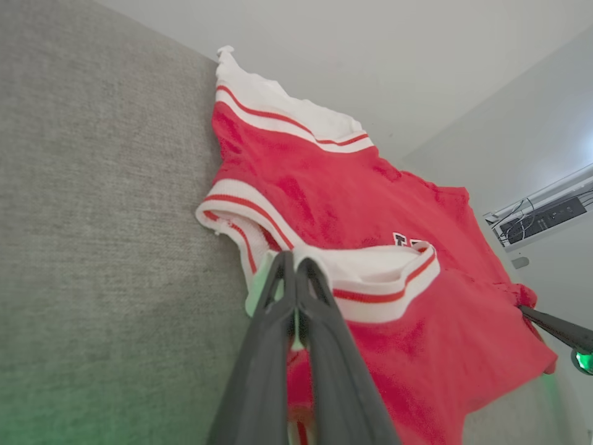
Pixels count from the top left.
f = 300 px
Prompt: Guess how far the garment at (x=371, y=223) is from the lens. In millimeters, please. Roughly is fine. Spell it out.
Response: two hundred sixty-four millimetres

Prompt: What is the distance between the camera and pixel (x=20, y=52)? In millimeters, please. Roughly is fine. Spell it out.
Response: one hundred forty-eight millimetres

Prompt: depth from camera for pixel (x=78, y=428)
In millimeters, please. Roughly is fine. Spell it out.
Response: ninety-two millimetres

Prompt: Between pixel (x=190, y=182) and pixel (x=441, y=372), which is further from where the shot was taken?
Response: pixel (x=441, y=372)

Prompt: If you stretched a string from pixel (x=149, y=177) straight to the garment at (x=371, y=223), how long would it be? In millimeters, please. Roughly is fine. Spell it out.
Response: one hundred eighty millimetres

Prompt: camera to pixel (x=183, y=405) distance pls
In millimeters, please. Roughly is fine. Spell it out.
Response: one hundred twelve millimetres

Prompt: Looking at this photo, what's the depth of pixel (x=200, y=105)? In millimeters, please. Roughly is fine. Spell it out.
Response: two hundred fourteen millimetres

